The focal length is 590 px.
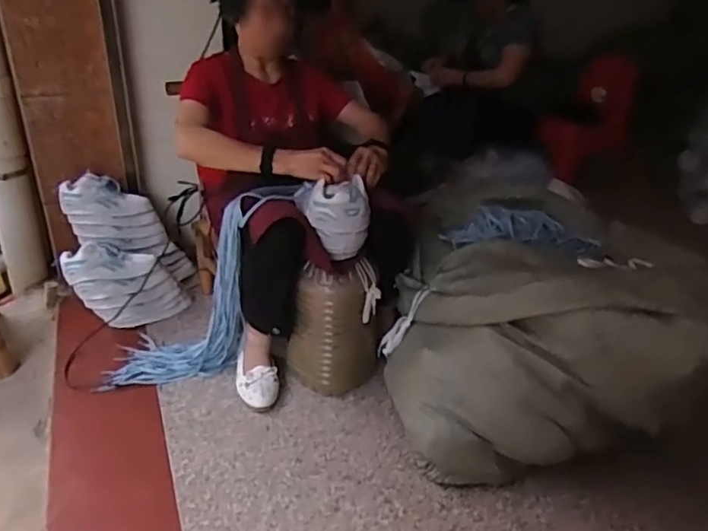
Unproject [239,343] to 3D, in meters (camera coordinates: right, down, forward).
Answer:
(-0.274, 0.187, 1.437)

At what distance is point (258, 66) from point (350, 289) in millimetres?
583

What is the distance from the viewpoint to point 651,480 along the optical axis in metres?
1.145

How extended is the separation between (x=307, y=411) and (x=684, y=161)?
1964 mm

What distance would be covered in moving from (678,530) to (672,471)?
114 millimetres

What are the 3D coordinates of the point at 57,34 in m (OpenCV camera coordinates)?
(-0.710, -0.554, 1.465)

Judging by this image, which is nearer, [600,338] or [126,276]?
[600,338]

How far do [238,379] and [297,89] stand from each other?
0.711m

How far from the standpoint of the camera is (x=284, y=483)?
3.798ft

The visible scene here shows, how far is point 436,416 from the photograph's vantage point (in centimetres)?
114.2

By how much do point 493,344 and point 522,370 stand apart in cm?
7.0

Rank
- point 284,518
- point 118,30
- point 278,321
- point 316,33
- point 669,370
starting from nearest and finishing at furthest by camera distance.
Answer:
1. point 669,370
2. point 284,518
3. point 278,321
4. point 118,30
5. point 316,33

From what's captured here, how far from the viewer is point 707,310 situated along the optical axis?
100.0 centimetres

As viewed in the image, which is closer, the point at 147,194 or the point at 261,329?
the point at 261,329

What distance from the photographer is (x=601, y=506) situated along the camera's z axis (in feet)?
3.680

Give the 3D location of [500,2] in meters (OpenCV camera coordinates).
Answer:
(0.538, -0.962, 2.127)

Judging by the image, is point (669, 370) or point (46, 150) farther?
point (46, 150)

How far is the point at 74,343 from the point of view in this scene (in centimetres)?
149.1

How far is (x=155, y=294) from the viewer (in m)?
1.560

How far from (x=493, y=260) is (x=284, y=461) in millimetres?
589

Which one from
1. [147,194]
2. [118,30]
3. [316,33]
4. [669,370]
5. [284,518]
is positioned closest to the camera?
[669,370]

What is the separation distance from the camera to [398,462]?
1.196m

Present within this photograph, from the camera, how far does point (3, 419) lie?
1307 mm
